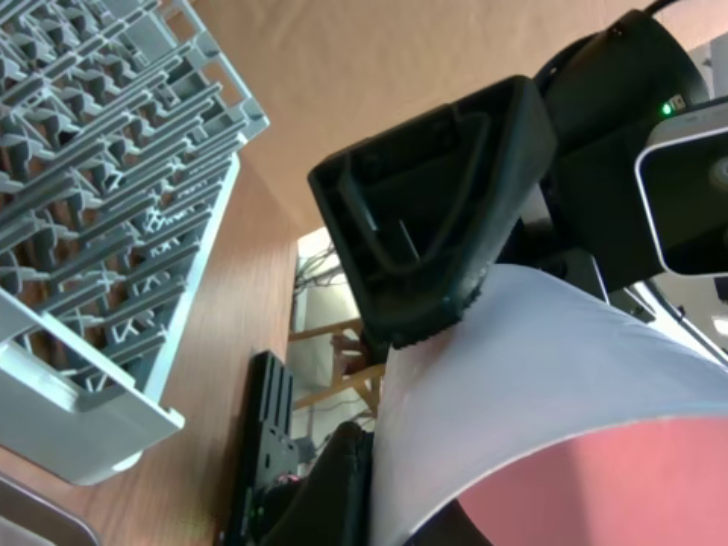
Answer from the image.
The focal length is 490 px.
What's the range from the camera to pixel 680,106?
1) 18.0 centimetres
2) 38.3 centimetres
1)
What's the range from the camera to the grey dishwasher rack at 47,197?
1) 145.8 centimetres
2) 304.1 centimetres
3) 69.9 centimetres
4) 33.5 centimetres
4)
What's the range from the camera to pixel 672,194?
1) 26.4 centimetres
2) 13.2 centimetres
2)
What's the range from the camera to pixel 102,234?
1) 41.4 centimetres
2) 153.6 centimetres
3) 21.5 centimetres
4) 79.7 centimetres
1)
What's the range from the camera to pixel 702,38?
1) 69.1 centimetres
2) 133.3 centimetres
1)
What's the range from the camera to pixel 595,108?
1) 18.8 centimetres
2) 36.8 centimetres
1)
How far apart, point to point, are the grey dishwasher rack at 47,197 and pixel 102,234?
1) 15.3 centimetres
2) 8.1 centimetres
2)
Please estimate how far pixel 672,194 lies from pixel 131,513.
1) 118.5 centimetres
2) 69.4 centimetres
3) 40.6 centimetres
3)
